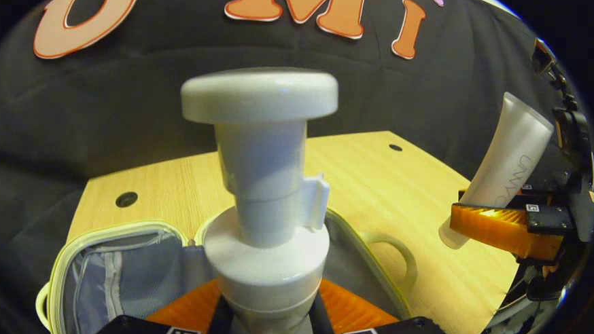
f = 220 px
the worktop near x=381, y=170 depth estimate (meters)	0.565
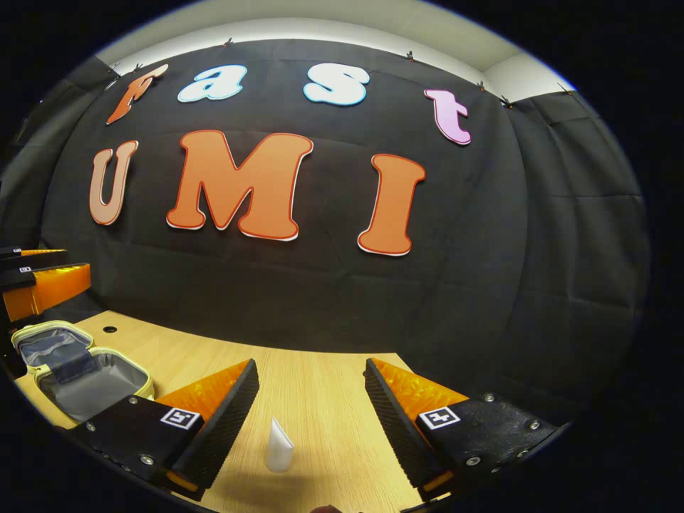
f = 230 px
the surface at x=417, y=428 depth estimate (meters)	0.063
